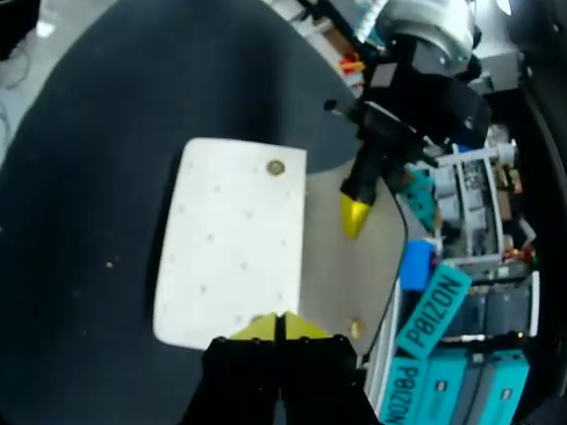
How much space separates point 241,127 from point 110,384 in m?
0.370

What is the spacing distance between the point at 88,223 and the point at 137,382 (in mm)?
173

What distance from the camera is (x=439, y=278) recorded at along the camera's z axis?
0.728 meters

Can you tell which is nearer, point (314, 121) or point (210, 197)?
point (210, 197)

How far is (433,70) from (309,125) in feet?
1.143

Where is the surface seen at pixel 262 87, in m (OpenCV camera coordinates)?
(-0.036, -0.216, 0.387)

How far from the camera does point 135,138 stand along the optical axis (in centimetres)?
22.5

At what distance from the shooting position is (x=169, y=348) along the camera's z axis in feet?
0.718

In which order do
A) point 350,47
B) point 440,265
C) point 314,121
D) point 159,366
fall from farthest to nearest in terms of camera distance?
point 350,47 → point 440,265 → point 314,121 → point 159,366

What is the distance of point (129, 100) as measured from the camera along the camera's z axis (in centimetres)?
21.9

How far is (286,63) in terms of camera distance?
453 millimetres

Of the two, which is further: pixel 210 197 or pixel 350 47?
pixel 350 47

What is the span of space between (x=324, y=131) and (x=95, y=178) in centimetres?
45.4

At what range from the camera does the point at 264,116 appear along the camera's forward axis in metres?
0.382

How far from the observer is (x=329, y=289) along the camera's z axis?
227 millimetres

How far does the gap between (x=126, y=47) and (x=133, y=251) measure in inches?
9.96

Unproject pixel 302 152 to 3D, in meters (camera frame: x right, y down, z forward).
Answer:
(0.019, -0.060, 0.244)

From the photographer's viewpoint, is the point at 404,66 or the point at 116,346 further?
the point at 116,346

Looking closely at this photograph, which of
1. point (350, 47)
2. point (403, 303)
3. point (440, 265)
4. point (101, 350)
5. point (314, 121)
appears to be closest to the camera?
point (101, 350)

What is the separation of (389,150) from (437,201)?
2623 millimetres

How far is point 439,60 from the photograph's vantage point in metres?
0.146

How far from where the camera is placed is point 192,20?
0.941ft

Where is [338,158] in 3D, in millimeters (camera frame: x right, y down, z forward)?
(127, -125, 551)
